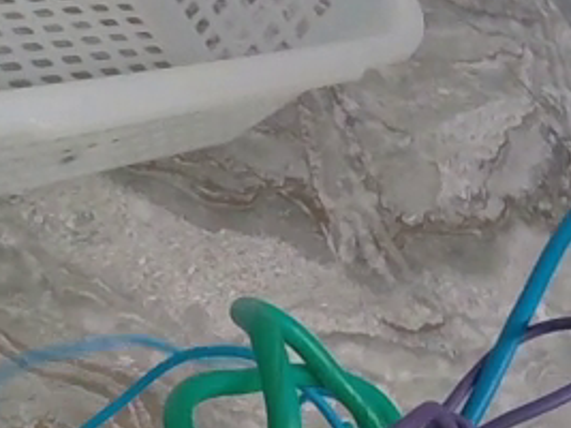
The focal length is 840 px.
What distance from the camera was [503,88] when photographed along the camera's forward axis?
59.0cm

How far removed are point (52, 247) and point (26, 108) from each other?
115mm

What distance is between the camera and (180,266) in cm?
36.0

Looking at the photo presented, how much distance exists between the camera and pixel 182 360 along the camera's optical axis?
32.7 centimetres

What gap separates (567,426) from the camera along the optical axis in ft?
1.394

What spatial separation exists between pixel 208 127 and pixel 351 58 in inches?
2.67

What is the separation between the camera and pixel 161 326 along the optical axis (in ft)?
1.104

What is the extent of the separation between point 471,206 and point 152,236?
0.210m

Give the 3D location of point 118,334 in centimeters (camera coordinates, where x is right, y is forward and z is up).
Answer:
(-6.6, 32.4, -4.8)

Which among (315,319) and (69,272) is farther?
(315,319)

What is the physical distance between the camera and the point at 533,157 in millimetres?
559

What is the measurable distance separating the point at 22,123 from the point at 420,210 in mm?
281

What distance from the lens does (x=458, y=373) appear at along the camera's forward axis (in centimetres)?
40.8

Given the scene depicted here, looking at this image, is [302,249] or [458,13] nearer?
[302,249]

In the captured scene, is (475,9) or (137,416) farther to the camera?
(475,9)

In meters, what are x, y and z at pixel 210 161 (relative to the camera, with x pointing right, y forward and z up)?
(-0.036, 0.407, 0.024)

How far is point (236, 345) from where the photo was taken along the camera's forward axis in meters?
0.350
